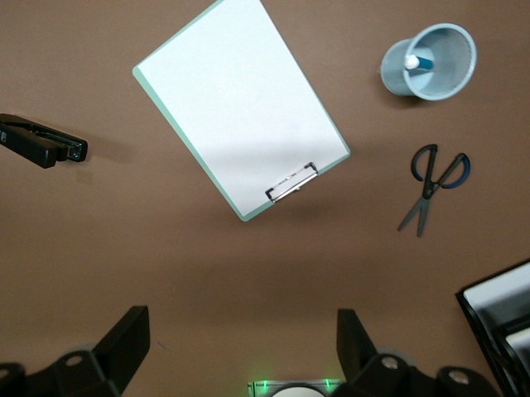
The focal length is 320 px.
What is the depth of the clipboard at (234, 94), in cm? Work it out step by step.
Actual size ≈ 30.7 cm
Edge pixels: (188, 25), (297, 188)
Apparent size = √((297 - 188)² + (188 - 25)²) = 196 px
Depth = focal length × actual size / apparent size = 320 × 30.7 / 196 = 50.1 cm
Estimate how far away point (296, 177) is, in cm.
54.2
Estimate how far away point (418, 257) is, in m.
0.585
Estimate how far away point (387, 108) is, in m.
0.511
